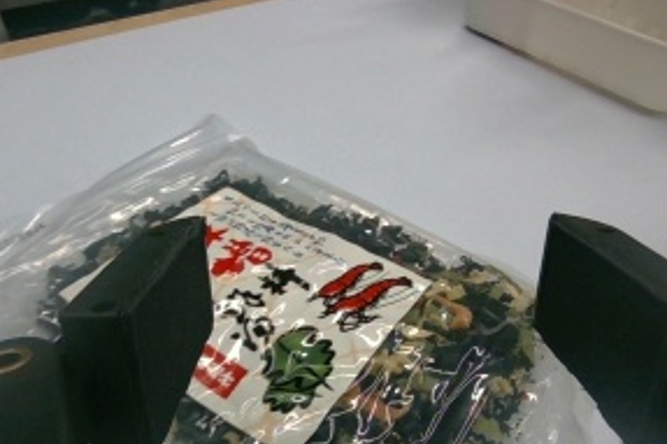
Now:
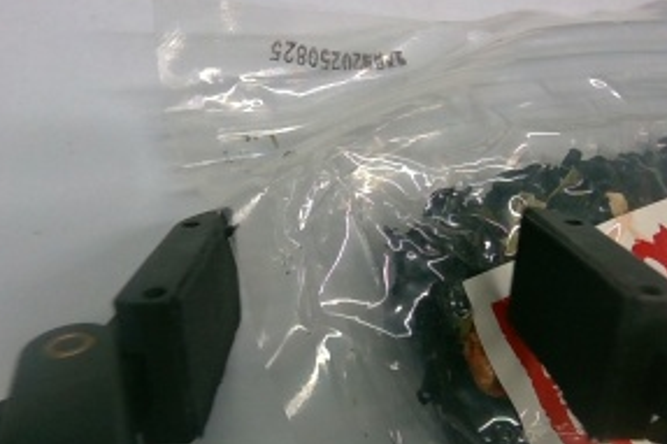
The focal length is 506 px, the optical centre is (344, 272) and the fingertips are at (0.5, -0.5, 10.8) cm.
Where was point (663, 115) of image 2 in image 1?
[205, 173]
